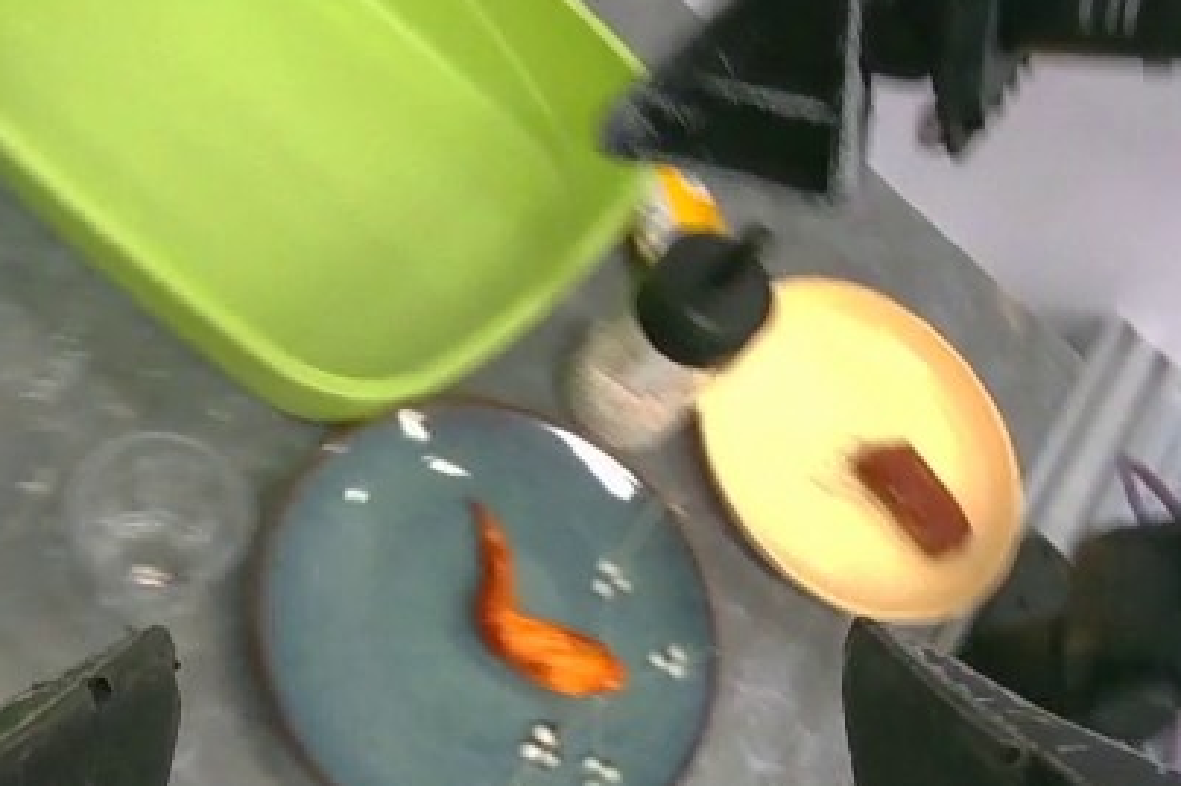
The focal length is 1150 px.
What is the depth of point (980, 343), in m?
0.71
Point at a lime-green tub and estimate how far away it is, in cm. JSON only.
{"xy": [229, 33], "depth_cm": 60.0}
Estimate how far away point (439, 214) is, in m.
0.60
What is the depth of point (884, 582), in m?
0.61
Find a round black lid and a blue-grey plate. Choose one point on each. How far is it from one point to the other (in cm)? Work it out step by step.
Round black lid: at (703, 299), depth ≈ 49.7 cm
Blue-grey plate: at (469, 764), depth ≈ 48.5 cm
Difference across the image ≈ 22.3 cm
Depth difference = 49.7 - 48.5 = 1.2 cm
Distance = √(difference across the image² + depth difference²) = √(22.3² + 1.2²) = 22.3 cm
